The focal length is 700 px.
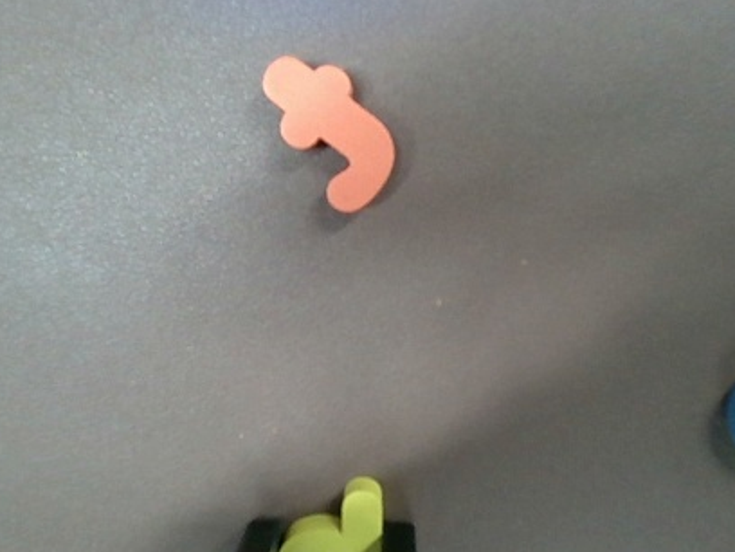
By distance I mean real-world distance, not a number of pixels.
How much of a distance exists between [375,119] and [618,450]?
0.087 meters

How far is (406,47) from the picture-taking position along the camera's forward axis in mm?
139

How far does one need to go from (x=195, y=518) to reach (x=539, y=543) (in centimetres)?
7.8

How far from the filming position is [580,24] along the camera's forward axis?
0.137 meters

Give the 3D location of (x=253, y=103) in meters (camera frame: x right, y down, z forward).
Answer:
(-0.023, -0.034, 0.142)

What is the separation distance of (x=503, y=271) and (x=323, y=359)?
4.2 centimetres

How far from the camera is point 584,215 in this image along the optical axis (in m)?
0.142

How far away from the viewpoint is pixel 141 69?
142 mm

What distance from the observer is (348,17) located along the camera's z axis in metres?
0.139

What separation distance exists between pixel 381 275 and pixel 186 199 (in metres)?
0.043

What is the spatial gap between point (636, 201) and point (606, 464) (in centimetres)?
5.7

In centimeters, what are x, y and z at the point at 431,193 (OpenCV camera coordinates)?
(1.3, -1.7, 14.3)

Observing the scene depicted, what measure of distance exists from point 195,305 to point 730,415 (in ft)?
0.382

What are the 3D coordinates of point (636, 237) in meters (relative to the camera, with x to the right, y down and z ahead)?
(0.055, -0.008, 0.143)

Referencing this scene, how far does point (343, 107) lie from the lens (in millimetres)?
134

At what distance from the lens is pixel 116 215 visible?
0.482ft

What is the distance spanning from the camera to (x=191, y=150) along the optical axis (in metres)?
0.144

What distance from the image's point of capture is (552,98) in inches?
5.49
